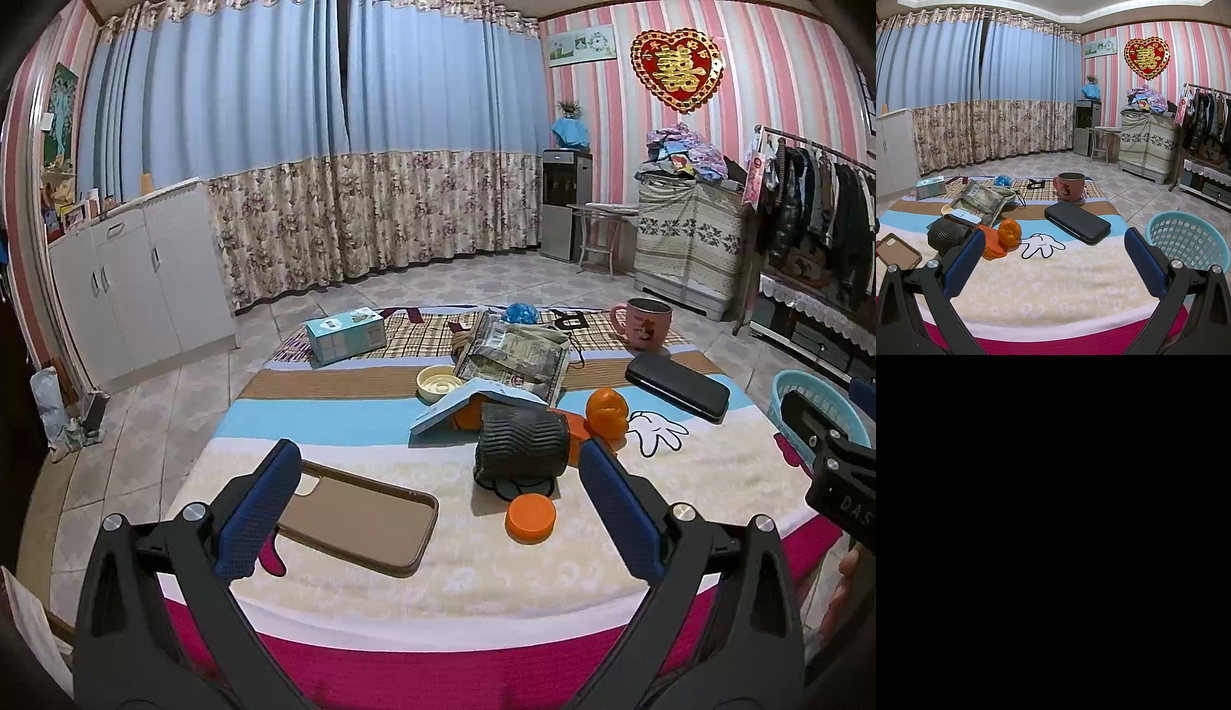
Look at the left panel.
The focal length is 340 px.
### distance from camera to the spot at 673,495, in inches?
I'd estimate 9.2 in.

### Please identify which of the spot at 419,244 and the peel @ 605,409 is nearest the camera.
The peel @ 605,409, by the look of it.

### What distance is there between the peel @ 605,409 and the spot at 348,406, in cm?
Looks like 28.6 cm.

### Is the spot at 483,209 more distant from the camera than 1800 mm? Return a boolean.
true

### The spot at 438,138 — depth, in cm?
I'd say 233.3 cm.

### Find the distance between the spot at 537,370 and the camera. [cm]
I'd say 38.7 cm.

